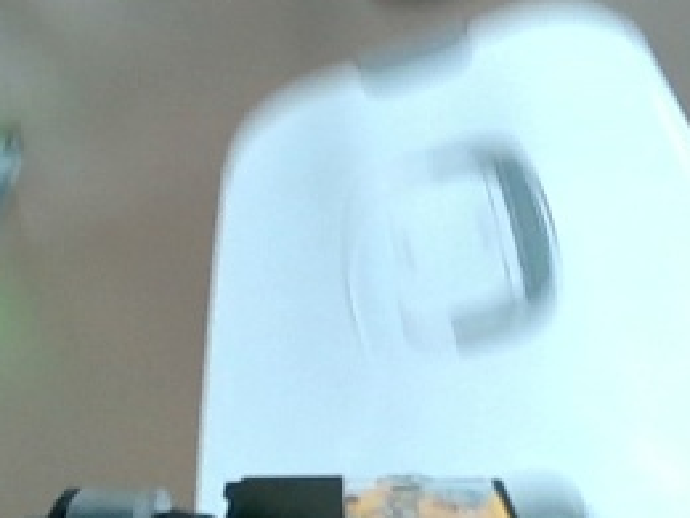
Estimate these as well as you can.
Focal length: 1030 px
By my estimate, the point at (102,131) is 96 centimeters from the camera.
Comparing the point at (683,476) and the point at (25,19), the smaller distance from the camera belongs to the point at (683,476).
In the depth comparison of the point at (680,362) and the point at (14,227), the closer one is the point at (680,362).
Of the box @ (500,325) and the point at (333,1), the shallower in depth is the box @ (500,325).
A string stretched from the box @ (500,325) to the point at (680,362) would measure 8 centimeters.
